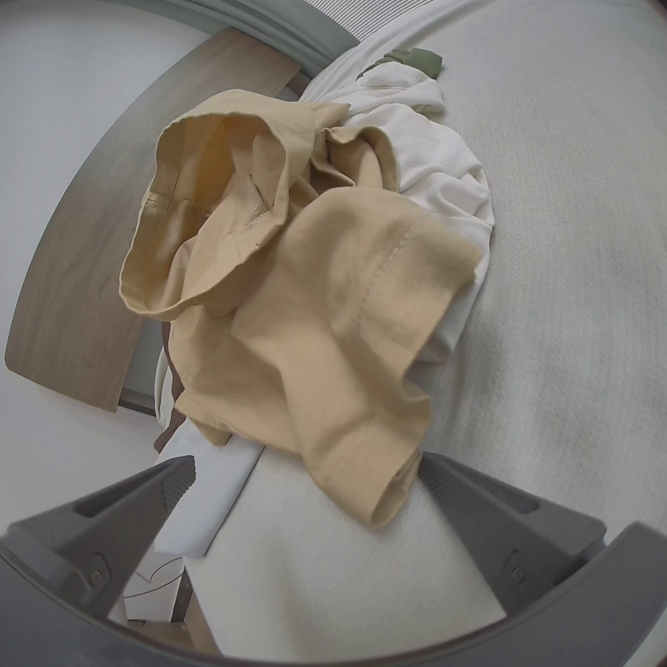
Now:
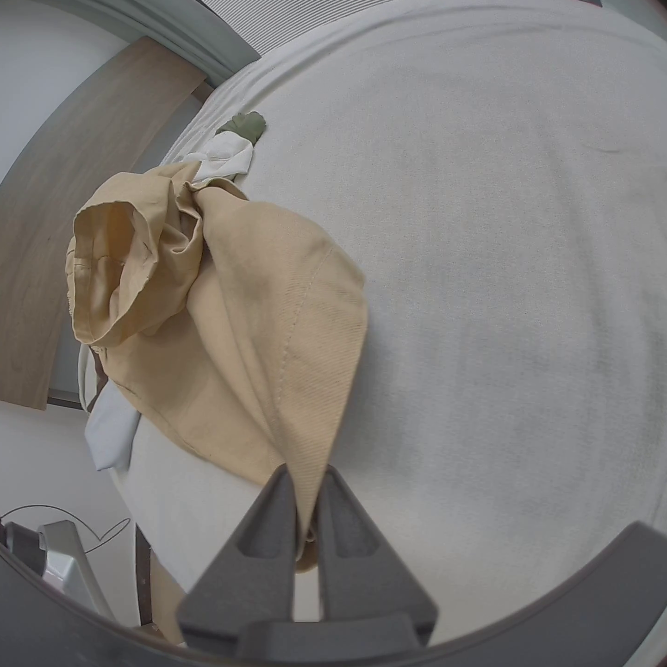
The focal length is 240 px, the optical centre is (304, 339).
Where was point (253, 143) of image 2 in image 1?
[433, 78]
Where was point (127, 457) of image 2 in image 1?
[204, 548]
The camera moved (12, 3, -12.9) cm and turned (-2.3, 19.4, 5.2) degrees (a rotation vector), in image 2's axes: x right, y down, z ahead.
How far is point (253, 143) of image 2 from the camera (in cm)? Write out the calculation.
In image 1: (433, 78)
Lens distortion: too large to triangulate
Estimated depth ~ 28.1 cm
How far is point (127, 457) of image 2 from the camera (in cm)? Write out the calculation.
In image 1: (204, 548)
Lens distortion: too large to triangulate
Estimated depth ~ 26.4 cm
